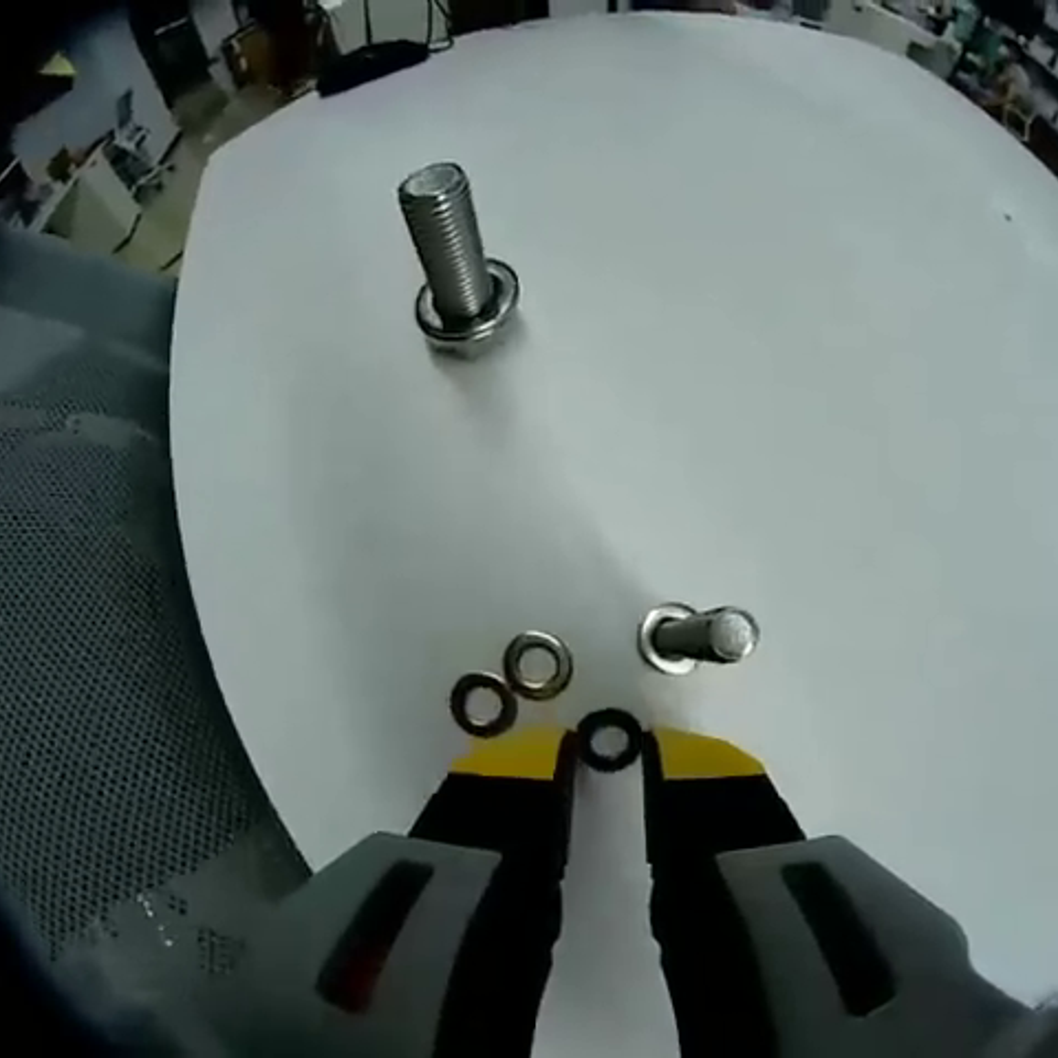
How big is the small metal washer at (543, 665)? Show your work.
True size ≈ 2.0 cm
Endpoints: (503, 665), (571, 665)
Apparent size = 571 - 503 = 68 px
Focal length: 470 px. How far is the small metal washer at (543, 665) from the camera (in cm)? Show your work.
Distance = focal length * true size / apparent size = 470 * 2.0 / 68 = 13.8 cm
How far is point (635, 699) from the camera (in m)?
0.127
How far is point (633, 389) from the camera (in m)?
0.151
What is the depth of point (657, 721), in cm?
12.5
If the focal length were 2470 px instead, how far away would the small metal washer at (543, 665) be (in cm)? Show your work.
Distance = focal length * true size / apparent size = 2470 * 2.0 / 68 = 72.6 cm
